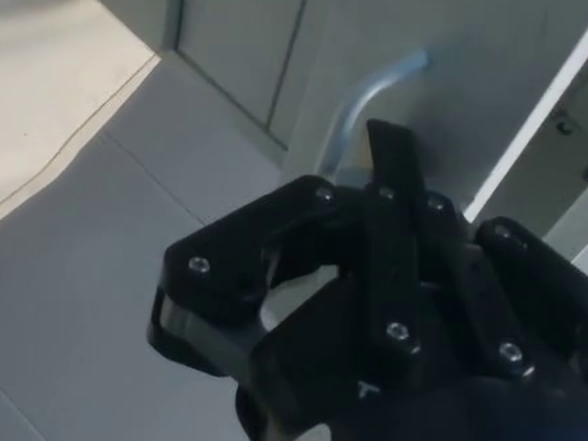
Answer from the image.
- camera to the point at [134, 393] distance pls
a. 46.6 in b. 90.0 in c. 173.8 in
- a. 46.6 in
- Depth estimate for the point at [180, 368], please.
a. 95.9 in b. 397.0 in c. 195.1 in d. 47.1 in
- d. 47.1 in
- Of the point at [136, 397] and the point at [118, 59], which lies nearer to the camera?
a. the point at [118, 59] b. the point at [136, 397]
- a. the point at [118, 59]
- what's the real distance the point at [180, 368] to the point at [118, 59]
a. 12.3 in b. 26.4 in
- b. 26.4 in
- Judging from the image, how far is the point at [202, 393] from the point at [3, 360]?
a. 8.1 in b. 12.0 in
- b. 12.0 in
- distance from camera to the point at [202, 393]?
a. 46.6 in b. 21.2 in
- a. 46.6 in
- Judging from the image, how far is the point at [199, 81] from the point at [136, 397]?
a. 31.4 in b. 106.5 in c. 57.8 in d. 17.1 in
- a. 31.4 in
